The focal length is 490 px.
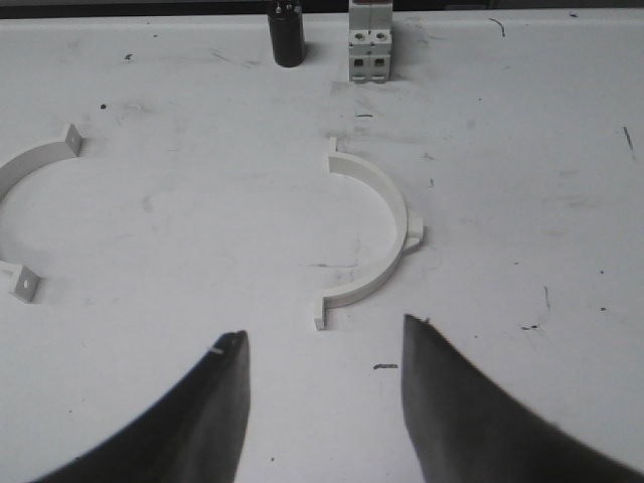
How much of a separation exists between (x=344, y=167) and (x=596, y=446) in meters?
0.245

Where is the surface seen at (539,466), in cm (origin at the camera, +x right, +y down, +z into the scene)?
(2.8, 3.0, 6.2)

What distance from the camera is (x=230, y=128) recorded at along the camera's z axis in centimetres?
42.9

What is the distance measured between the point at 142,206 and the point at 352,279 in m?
0.177

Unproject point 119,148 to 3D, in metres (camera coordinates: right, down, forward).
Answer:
(-0.170, -0.069, 0.425)

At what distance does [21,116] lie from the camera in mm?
451

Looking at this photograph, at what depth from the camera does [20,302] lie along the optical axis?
0.357 metres

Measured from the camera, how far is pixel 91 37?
50.1 centimetres

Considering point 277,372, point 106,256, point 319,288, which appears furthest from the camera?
point 106,256

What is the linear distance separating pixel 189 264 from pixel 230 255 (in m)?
0.031

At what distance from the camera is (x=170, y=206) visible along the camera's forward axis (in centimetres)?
39.1

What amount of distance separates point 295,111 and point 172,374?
239 mm

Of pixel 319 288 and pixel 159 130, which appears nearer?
pixel 319 288

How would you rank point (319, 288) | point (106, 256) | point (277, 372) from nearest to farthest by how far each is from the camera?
point (277, 372)
point (319, 288)
point (106, 256)

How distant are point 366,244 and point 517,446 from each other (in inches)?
11.72

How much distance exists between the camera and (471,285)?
1.122 feet

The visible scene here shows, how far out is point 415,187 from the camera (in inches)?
15.22

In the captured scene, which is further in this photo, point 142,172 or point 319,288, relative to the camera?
point 142,172

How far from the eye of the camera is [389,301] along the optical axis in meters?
0.340

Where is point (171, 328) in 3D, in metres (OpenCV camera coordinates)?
(-0.101, 0.067, 0.340)

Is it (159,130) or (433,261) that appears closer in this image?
(433,261)

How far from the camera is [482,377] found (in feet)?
0.290

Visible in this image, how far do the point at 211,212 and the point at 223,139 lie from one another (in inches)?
2.92
